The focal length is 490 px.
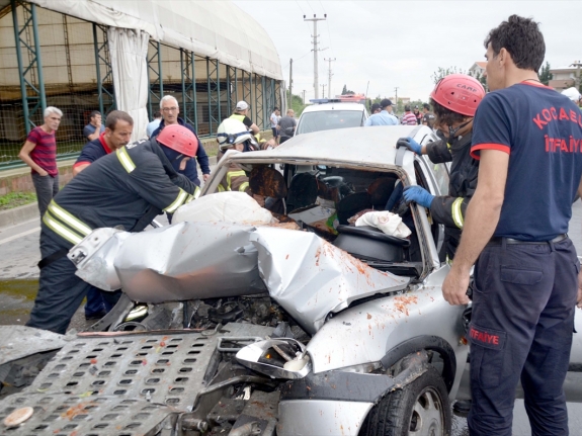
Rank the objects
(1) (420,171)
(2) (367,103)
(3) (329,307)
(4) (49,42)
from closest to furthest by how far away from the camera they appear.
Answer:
1. (3) (329,307)
2. (1) (420,171)
3. (4) (49,42)
4. (2) (367,103)

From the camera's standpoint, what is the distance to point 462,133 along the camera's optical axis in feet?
9.59

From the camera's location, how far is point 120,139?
4.51 meters

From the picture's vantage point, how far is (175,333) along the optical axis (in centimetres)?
221

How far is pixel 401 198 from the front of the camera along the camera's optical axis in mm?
3357

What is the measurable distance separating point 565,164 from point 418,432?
1266 mm

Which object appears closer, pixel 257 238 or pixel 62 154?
pixel 257 238

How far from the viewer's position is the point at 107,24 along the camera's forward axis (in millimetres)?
10717

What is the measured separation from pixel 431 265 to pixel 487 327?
1.81 ft

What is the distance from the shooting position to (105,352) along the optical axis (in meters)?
2.07

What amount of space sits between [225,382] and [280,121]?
43.0 feet

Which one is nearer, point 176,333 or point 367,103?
point 176,333

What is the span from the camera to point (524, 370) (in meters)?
2.24

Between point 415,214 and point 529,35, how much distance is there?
1.00m

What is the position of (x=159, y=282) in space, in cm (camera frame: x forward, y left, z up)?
(230, 61, -30)

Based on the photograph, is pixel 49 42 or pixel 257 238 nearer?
pixel 257 238

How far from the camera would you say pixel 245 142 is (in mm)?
5878

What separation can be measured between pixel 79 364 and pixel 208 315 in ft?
2.41

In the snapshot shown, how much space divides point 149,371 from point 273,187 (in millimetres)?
2176

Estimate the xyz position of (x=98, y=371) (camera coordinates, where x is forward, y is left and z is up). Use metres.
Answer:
(1.94, 0.75, -0.60)

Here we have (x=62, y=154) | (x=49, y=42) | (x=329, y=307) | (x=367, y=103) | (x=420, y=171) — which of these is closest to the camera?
(x=329, y=307)

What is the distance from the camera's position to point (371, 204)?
3.55 m

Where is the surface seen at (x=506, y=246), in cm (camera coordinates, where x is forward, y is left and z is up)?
(201, -88, -12)
